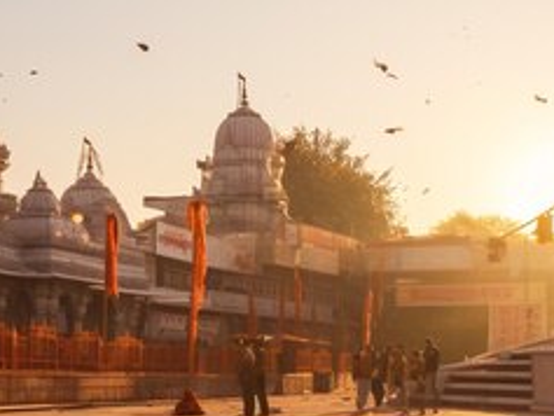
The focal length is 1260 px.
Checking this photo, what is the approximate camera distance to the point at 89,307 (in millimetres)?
47808

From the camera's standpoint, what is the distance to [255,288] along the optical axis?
61.1 m

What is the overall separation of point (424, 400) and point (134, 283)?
75.0 ft

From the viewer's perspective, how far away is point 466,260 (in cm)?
6353

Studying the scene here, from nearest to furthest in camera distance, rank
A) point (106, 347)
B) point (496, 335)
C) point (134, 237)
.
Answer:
point (106, 347), point (134, 237), point (496, 335)

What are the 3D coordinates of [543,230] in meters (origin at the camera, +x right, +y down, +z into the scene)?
(6.93, 0.58, 32.40)

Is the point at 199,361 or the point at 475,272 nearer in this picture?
the point at 199,361

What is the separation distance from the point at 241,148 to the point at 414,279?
1283 cm

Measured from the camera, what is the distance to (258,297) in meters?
61.1

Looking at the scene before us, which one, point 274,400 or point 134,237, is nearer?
point 274,400

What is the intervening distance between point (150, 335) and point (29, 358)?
21682 millimetres

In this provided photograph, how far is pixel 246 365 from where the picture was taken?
25.4 meters

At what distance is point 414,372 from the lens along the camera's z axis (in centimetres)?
2839

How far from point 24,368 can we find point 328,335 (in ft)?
118

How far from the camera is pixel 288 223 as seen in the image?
65.0 m

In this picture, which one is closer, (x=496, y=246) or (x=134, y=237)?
(x=496, y=246)

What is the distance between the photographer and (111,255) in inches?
1400

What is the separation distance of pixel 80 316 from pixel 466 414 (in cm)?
2357

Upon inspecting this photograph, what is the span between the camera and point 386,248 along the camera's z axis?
6625 cm

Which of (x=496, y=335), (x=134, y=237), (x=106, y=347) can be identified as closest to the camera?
(x=106, y=347)

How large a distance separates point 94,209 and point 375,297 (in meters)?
15.7

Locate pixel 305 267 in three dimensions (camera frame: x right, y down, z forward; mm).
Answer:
(1423, 2977, 63299)

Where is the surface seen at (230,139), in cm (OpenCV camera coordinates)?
(-260, -389, 7152)
